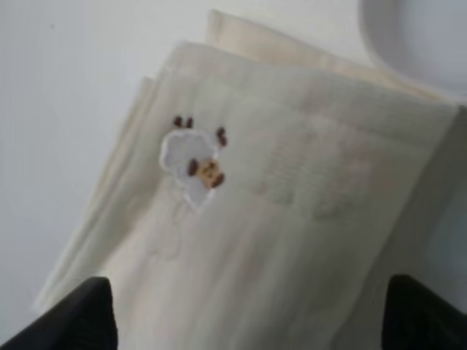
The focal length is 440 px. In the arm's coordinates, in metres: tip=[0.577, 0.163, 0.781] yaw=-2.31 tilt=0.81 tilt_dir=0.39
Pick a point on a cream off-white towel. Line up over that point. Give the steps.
Cream off-white towel: pixel (252, 40)
Going straight down, the gripper lands at: (331, 255)
Offset right in the image ≈ -0.037 m
Offset up in the image ≈ 0.078 m
Image right, in the arm's axes = (cos(yaw), sin(yaw)) = (cos(-2.31), sin(-2.31)) = (-0.674, -0.739)
Image up, in the arm's axes = (-sin(yaw), cos(yaw)) = (0.739, -0.674)
Move = offset right × image right + offset up × image up = -0.037 × (-0.674, -0.739) + 0.078 × (0.739, -0.674) = (0.083, -0.025) m
New position = tip + move = (0.577, 0.163) + (0.083, -0.025) = (0.660, 0.138) m
Length of the move = √(0.083² + (-0.025)²) = 0.087 m
Lined up before the move (within 0.02 m)? 0.087 ≥ 0.02, so no
